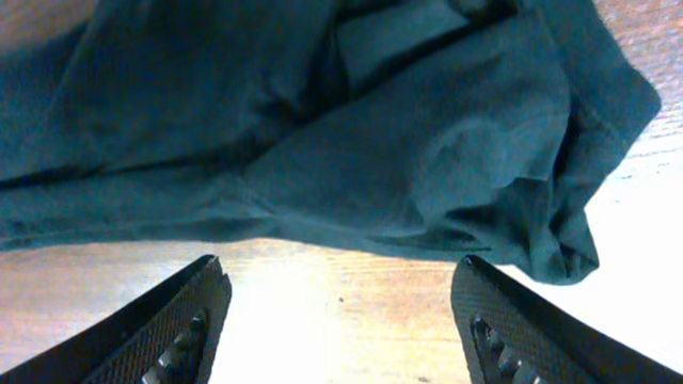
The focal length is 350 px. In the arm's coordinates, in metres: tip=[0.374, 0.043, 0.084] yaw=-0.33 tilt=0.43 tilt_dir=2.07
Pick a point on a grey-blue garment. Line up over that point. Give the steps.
Grey-blue garment: pixel (321, 108)
Going straight down, the gripper lands at: (393, 237)
Offset right in the image ≈ -0.036 m
Offset up in the image ≈ 0.064 m
Image right, in the arm's axes = (cos(yaw), sin(yaw)) = (cos(-0.33), sin(-0.33)) = (0.946, -0.324)
Image up, in the arm's axes = (-sin(yaw), cos(yaw)) = (0.324, 0.946)
Move = offset right × image right + offset up × image up = -0.036 × (0.946, -0.324) + 0.064 × (0.324, 0.946) = (-0.013, 0.072) m
Target = tip + move = (0.374, 0.043) + (-0.013, 0.072) = (0.361, 0.115) m
Distance to move = √((-0.013)² + 0.072²) = 0.073 m
Lined up to begin with (within 0.02 m)? 0.073 ≥ 0.02, so no
